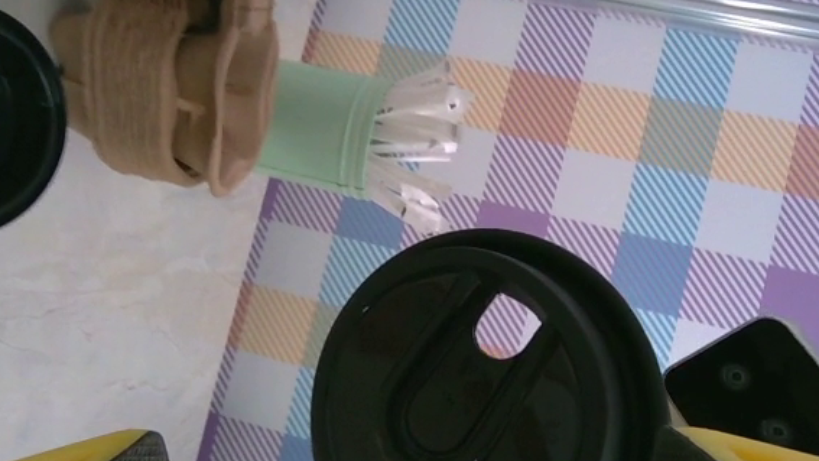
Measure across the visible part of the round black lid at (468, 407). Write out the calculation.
Actual span ≈ 8.1 cm
Edges: (311, 407), (666, 407)
Span in pixels = 666 − 311 = 355 px
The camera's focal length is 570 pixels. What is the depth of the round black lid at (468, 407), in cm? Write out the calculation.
Distance = focal length × actual span / span in pixels = 570 × 8.1 / 355 = 13.0 cm
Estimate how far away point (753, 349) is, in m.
0.168
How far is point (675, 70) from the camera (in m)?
0.708
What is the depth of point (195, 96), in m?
0.294
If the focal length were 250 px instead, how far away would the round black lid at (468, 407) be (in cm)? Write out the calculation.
Distance = focal length × actual span / span in pixels = 250 × 8.1 / 355 = 5.7 cm
